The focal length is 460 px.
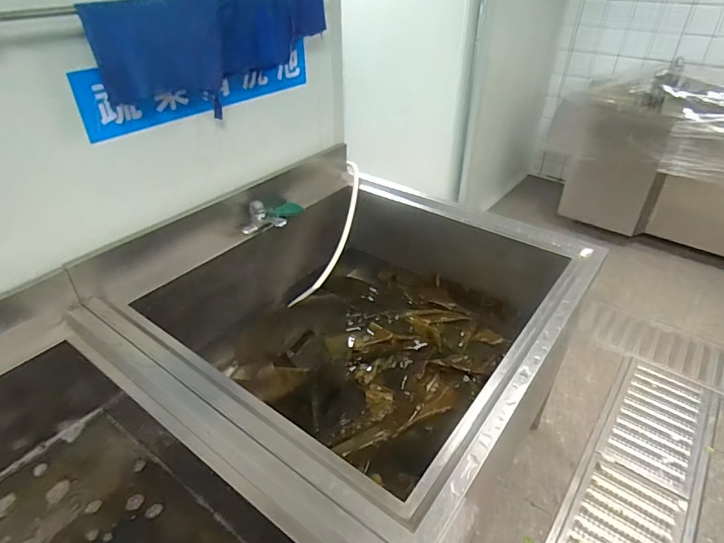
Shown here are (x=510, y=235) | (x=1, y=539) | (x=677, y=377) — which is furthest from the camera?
(x=677, y=377)

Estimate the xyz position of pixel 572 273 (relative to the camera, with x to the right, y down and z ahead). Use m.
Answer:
(0.530, 0.004, 1.157)

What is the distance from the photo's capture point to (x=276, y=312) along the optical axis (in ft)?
5.061

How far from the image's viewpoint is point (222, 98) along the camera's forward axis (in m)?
1.184

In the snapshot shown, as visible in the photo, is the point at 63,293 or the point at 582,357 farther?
the point at 582,357

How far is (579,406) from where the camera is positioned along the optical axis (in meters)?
1.721

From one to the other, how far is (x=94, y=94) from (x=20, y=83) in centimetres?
15.5

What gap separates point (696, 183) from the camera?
222.3cm

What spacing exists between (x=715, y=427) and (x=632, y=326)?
20.40 inches

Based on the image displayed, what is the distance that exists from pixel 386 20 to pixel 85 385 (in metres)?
2.096

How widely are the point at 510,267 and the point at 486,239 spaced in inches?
5.11

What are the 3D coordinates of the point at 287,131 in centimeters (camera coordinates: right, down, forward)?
(-24.0, -44.9, 147.0)

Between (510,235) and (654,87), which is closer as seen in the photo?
(510,235)

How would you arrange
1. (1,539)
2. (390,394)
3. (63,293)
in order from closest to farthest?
(1,539) < (63,293) < (390,394)

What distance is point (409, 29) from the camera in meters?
2.324

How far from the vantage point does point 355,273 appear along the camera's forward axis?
1.779 m

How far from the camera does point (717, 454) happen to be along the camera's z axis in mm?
1572

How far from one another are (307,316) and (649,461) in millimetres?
1251

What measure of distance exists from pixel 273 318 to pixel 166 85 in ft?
2.543

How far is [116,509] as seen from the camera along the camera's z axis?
0.923 m

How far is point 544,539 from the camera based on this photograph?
1347 millimetres

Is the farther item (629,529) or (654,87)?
(654,87)

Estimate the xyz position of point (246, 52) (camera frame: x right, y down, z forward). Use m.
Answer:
(-0.295, -0.557, 1.162)
